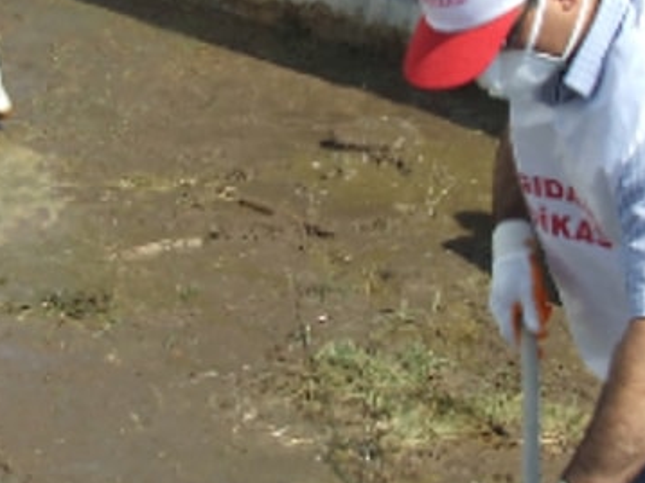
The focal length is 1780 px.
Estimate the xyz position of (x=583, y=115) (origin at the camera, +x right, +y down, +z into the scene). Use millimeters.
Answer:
(387, -187, 2654)

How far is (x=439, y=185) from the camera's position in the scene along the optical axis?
22.4 feet

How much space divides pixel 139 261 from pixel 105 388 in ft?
3.64

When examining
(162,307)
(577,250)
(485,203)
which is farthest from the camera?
(485,203)

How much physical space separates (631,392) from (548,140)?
482 millimetres

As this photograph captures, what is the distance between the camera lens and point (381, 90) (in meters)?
8.31

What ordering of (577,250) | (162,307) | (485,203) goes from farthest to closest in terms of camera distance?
1. (485,203)
2. (162,307)
3. (577,250)

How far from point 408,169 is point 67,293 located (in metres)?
1.83

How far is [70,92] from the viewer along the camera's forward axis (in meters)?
8.33

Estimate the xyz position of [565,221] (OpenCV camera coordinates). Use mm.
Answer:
(398, -32, 2930)

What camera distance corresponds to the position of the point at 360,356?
5120mm

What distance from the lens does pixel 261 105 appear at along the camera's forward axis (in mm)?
8113

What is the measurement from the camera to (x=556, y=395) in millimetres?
4927

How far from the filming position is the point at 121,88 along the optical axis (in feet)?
27.6

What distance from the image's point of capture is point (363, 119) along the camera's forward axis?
7.79 meters

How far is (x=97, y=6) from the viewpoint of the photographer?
10.4m

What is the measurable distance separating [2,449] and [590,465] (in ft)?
7.65

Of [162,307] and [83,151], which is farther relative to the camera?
[83,151]

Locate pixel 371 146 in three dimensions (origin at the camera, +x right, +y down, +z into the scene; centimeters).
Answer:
(20, -39, 733)

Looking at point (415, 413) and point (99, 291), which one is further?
point (99, 291)

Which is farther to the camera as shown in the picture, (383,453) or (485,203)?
(485,203)

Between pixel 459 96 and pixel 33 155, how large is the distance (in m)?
2.03

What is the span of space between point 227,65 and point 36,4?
204 cm
